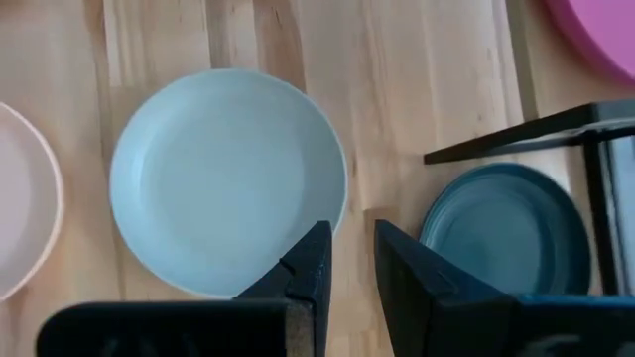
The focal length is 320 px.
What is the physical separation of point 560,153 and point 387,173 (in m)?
0.213

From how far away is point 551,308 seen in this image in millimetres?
35

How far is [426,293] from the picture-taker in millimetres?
63

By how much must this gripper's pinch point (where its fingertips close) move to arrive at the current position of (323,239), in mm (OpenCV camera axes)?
(-10, -2, -21)

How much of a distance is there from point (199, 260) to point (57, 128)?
16.8cm

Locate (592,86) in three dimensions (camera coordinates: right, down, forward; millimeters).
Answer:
(170, -58, 200)

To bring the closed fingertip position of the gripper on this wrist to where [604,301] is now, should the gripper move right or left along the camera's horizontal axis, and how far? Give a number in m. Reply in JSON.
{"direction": "right", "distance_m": 0.021}

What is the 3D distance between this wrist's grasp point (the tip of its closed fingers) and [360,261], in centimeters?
22.1

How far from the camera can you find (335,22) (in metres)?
0.328

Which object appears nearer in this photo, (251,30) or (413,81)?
(251,30)

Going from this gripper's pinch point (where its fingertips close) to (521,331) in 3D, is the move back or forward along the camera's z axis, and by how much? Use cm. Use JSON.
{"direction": "back", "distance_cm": 7.1}

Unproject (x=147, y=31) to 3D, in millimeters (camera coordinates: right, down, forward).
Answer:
(-162, -136, 294)

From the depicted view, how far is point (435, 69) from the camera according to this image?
13.62 inches

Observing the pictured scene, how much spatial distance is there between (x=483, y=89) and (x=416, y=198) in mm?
147

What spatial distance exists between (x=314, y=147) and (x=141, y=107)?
15.4 centimetres

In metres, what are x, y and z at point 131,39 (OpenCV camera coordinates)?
(-0.175, -0.128, 0.291)

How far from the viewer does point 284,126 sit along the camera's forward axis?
0.311 m

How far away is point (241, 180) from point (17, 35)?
226mm

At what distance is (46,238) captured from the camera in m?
0.257

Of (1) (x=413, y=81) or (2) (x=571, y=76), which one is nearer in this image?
(2) (x=571, y=76)

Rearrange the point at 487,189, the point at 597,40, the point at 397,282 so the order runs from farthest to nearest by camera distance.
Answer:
1. the point at 487,189
2. the point at 597,40
3. the point at 397,282

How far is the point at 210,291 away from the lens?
272 millimetres

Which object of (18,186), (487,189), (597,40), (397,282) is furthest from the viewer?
(487,189)

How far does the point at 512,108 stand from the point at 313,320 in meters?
0.386

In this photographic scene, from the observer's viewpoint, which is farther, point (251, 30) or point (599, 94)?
point (251, 30)

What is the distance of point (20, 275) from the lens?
25.2cm

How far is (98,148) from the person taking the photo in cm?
28.1
